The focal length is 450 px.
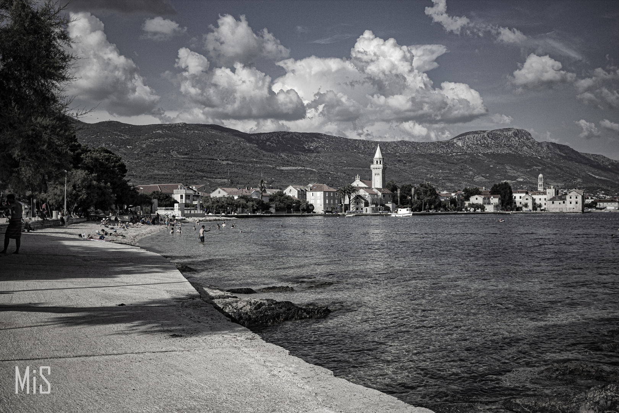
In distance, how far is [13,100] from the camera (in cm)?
1452

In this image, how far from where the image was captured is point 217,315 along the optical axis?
11.6m

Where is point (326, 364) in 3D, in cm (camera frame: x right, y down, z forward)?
(37, 340, 977)

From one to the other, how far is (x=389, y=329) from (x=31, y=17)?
14716 mm

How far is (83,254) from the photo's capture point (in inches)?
882

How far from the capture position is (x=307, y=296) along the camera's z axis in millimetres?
17391

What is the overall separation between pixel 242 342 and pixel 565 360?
7.40 metres

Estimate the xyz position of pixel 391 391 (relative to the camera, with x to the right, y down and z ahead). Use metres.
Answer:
(1.53, 3.46, 8.53)

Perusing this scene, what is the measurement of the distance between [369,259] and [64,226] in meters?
31.2

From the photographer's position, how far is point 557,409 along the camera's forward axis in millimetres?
7234

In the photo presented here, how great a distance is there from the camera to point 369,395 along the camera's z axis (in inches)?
268

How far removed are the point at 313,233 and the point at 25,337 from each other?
5661 cm

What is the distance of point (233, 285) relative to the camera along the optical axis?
1978 centimetres

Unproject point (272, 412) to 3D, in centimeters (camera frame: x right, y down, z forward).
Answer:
(-47, 262, 580)

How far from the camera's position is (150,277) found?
55.3 feet

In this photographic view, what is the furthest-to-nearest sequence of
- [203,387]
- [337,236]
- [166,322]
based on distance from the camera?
[337,236] > [166,322] > [203,387]

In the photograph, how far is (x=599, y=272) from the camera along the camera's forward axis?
25922 mm

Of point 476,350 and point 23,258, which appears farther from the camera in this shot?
point 23,258

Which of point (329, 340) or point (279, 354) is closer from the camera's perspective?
point (279, 354)

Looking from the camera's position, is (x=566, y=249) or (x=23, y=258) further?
(x=566, y=249)

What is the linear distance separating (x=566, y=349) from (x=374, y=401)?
23.8ft

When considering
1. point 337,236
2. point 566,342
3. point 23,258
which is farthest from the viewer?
point 337,236

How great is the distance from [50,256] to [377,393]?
17.2 m
